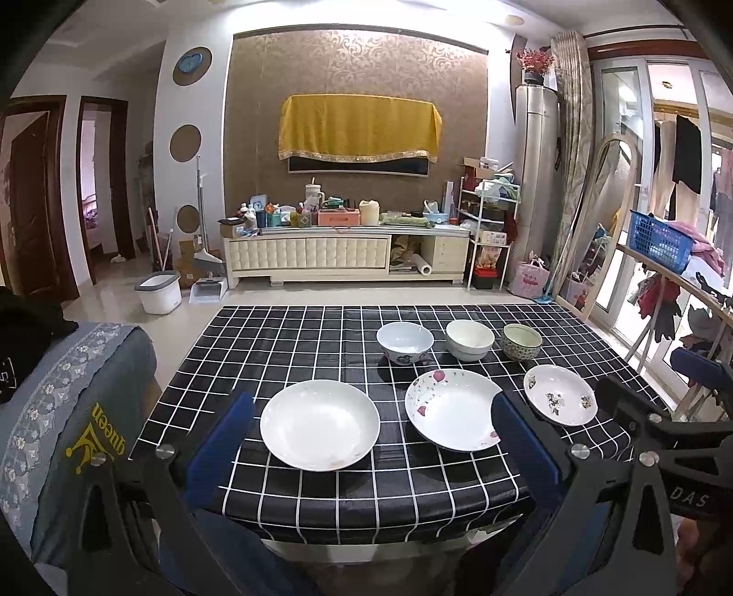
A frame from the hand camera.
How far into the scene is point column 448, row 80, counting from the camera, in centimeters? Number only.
166.7
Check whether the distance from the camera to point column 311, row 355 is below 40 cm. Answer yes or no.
no
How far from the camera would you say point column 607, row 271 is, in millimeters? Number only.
1479
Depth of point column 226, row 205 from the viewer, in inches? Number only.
77.9
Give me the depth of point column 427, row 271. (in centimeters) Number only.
205.8
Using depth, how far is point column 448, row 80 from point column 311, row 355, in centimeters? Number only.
237.0
